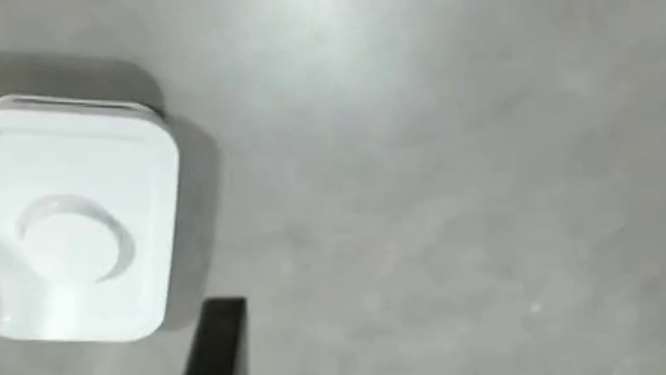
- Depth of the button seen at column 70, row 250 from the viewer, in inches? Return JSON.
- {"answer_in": 19.4}
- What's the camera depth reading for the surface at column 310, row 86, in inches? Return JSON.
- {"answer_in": 19.5}
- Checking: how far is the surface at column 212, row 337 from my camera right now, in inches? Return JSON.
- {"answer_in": 5.4}
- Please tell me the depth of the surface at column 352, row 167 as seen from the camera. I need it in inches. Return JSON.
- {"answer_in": 21.0}
